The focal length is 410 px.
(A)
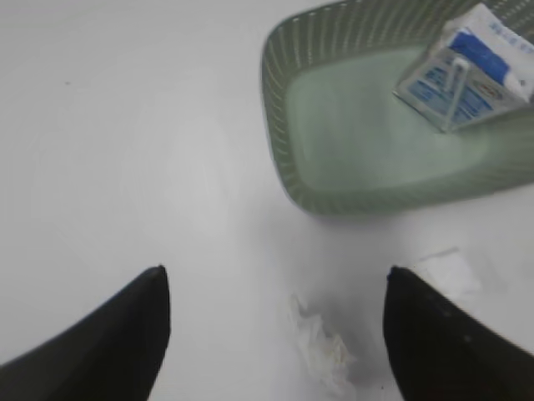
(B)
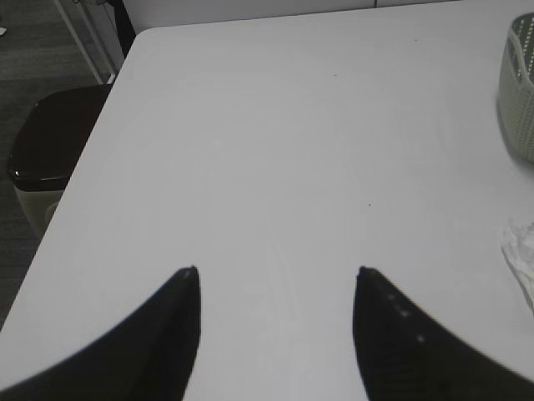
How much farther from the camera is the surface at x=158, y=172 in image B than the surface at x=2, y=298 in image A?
3.8 in.
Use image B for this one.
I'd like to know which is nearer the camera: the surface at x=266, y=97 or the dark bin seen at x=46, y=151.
The surface at x=266, y=97.
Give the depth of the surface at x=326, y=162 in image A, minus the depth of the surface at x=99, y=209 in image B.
-3.6 in.
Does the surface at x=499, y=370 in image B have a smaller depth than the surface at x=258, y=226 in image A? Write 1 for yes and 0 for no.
1
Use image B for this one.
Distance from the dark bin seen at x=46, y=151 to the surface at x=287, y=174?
20.8 in.
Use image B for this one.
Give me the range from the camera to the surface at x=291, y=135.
18.8 in.
